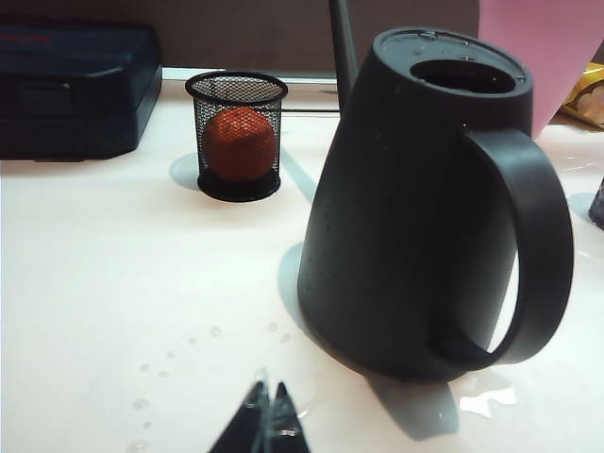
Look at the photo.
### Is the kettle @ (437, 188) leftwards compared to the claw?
No

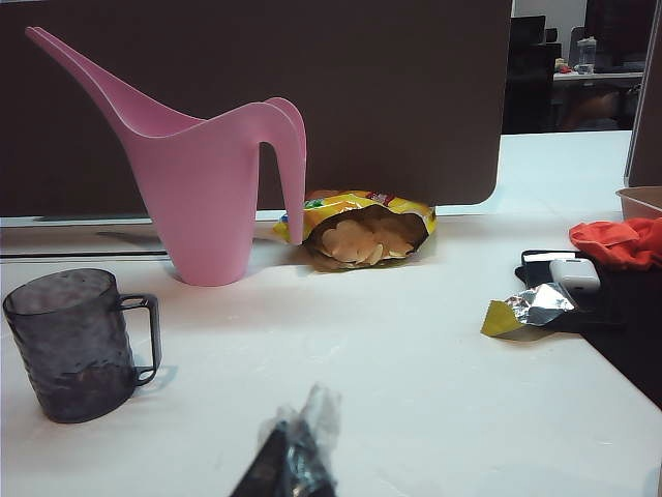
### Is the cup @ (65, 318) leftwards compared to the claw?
Yes

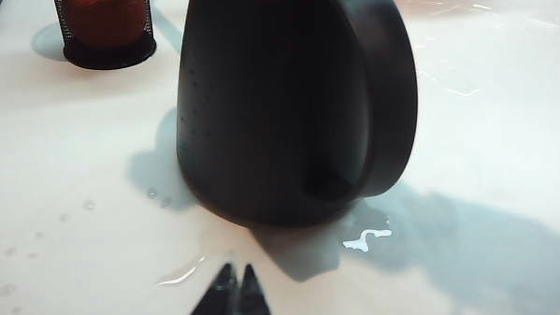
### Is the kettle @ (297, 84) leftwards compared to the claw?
No

